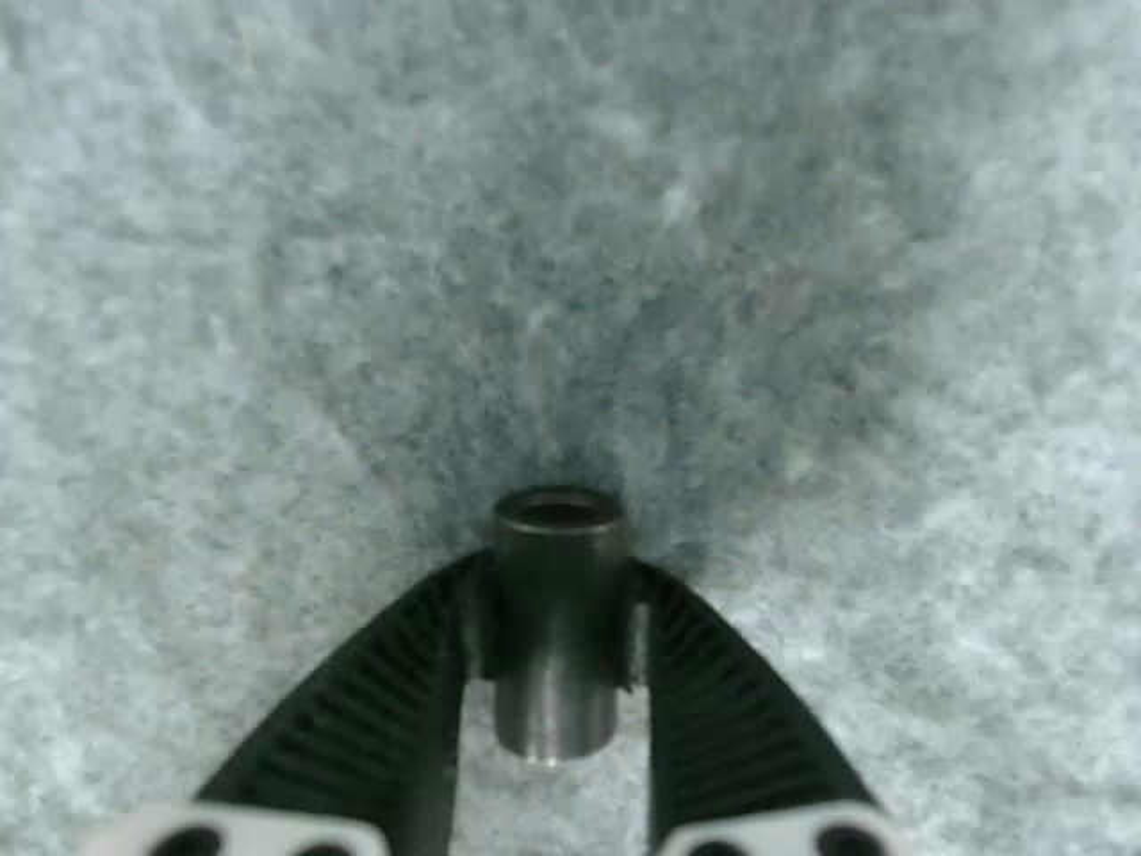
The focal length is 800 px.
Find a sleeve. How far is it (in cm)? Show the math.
Position in the image: (557, 626)
Endpoints: (529, 487), (577, 757)
Span in pixels = sqrt((577 - 529)^2 + (757 - 487)^2) = 274 px
True span: about 3.6 cm
Depth = focal length * true span / span in pixels = 800 * 3.6 / 274 = 10.5 cm
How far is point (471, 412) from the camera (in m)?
0.11
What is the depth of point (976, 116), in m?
0.10
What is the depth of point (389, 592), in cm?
11.6
